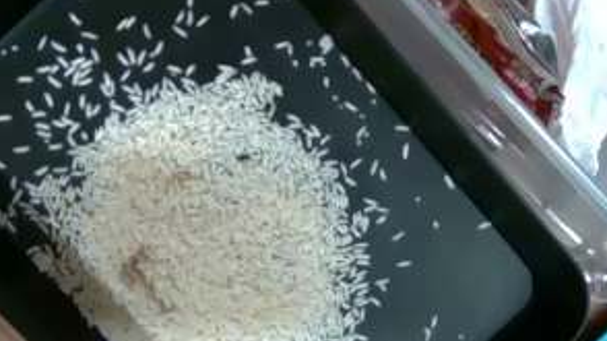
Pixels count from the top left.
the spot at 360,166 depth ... 31.0 centimeters
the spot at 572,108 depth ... 27.3 centimeters
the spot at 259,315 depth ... 30.9 centimeters
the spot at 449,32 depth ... 25.0 centimeters
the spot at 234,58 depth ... 31.0 centimeters
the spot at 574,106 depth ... 27.4 centimeters
